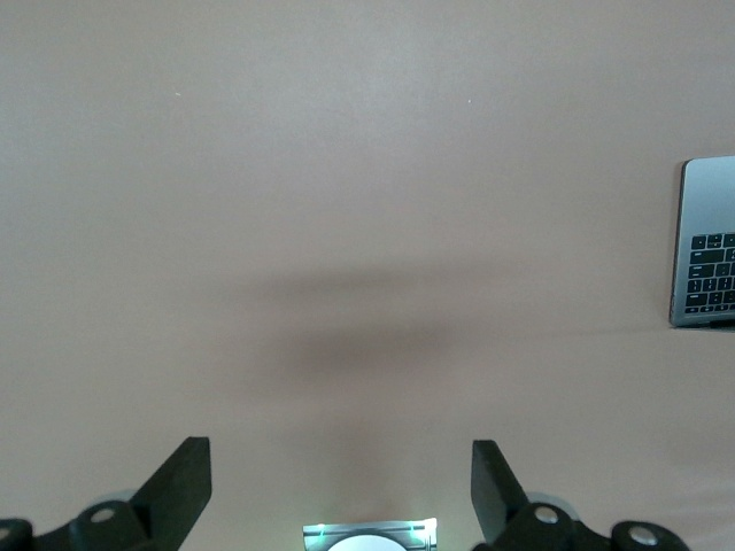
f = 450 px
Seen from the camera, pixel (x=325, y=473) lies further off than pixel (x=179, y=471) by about 494 millimetres.
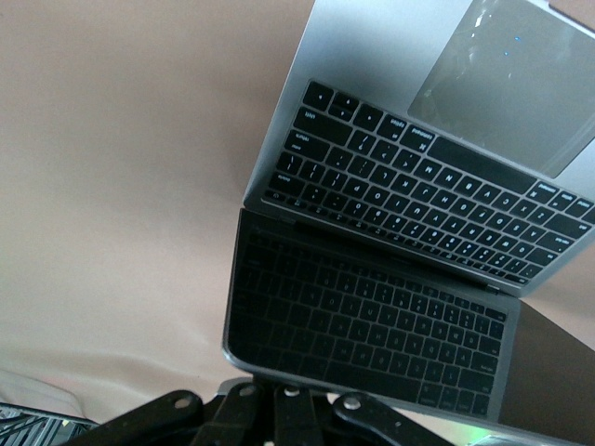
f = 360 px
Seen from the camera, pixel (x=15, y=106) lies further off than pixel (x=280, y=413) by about 153 millimetres.
